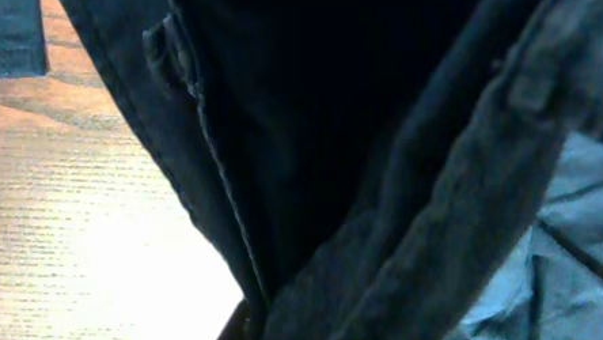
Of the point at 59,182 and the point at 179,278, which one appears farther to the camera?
the point at 179,278

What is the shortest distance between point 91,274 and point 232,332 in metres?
0.177

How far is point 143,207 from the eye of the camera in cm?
21.9

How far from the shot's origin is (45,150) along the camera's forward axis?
202mm

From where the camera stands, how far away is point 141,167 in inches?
8.43

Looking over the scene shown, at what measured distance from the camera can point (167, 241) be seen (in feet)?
0.739

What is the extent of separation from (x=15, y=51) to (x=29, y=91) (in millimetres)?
20

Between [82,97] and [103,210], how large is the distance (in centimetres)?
5.6

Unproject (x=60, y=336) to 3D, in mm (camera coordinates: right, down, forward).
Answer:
(-128, 88, 225)

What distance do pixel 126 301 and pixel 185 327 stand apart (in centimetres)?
3.5

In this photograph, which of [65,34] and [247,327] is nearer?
[247,327]

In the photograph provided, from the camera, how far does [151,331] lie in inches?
9.24

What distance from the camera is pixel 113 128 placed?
0.207 meters

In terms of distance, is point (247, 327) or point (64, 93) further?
point (64, 93)

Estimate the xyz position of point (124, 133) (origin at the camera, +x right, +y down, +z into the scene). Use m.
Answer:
(-0.086, -0.017, 0.209)

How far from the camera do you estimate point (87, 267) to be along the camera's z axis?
0.219 meters

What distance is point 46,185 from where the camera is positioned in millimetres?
206

